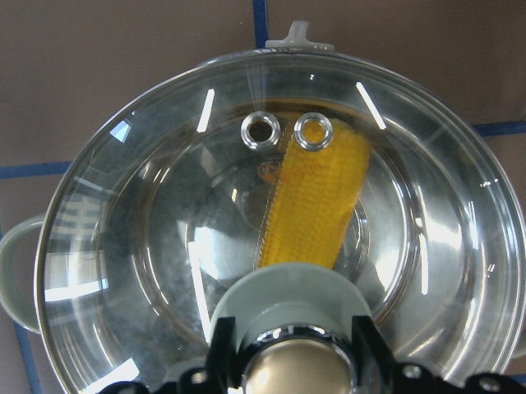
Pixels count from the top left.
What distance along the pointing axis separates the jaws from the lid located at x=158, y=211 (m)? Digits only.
0.085
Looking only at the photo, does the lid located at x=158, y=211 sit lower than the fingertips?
no
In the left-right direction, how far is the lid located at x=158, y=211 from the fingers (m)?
left: 0.080
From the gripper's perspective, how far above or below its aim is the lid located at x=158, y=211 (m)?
up: 0.042
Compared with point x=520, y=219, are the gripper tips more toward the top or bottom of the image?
bottom
